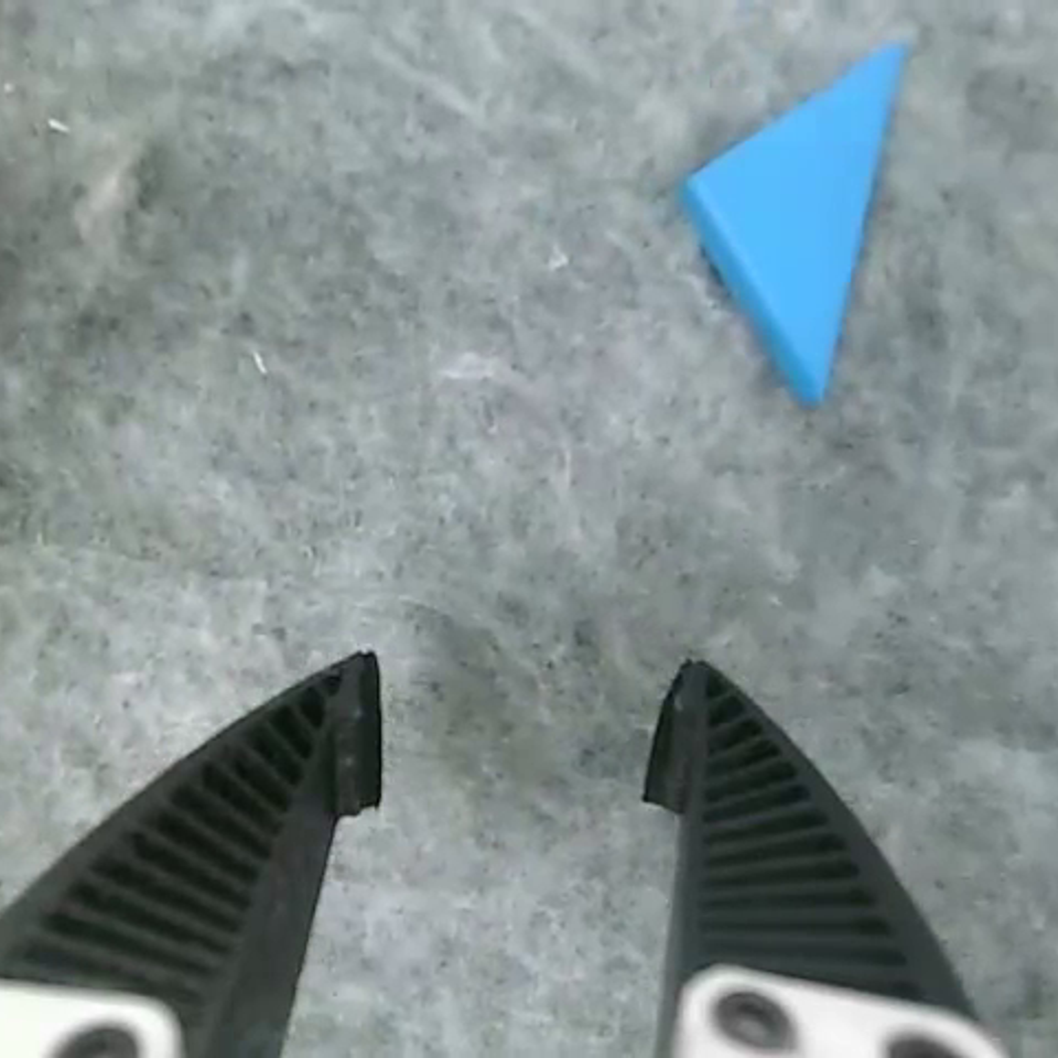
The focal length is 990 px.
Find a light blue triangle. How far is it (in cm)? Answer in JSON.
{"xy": [803, 223], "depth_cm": 13.1}
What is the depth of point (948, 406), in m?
0.142
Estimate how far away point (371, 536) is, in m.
0.139
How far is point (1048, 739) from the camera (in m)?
0.146
